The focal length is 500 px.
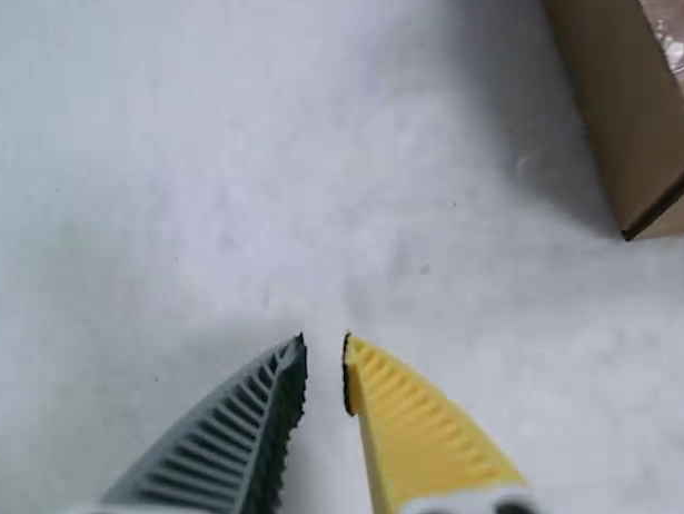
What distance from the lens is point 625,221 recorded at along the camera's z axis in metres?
0.156

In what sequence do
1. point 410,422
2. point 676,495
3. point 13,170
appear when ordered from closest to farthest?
point 410,422 → point 676,495 → point 13,170

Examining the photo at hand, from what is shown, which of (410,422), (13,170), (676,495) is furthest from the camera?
(13,170)

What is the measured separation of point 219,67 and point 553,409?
0.566 ft

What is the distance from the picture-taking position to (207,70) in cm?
20.2

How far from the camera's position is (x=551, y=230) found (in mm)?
163

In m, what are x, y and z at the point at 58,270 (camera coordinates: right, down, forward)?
(-0.099, 0.005, 0.176)

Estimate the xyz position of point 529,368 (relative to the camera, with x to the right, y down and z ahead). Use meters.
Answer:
(0.056, 0.033, 0.149)

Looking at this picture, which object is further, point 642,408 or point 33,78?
point 33,78

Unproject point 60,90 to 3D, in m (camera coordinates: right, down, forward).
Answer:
(-0.114, -0.068, 0.205)

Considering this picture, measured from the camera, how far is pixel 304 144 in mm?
185

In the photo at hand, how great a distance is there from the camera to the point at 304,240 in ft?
0.560

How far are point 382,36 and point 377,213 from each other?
0.078 meters

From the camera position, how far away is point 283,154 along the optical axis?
0.185 m

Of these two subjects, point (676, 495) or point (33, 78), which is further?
point (33, 78)

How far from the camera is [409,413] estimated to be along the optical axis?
3.80 inches

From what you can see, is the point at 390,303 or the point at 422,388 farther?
the point at 390,303

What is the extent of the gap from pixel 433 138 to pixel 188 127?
93mm

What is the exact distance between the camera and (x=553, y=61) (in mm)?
186

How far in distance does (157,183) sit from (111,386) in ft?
0.241

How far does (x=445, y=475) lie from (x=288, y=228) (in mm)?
108

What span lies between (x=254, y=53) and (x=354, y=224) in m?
0.087

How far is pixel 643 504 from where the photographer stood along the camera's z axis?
0.134m
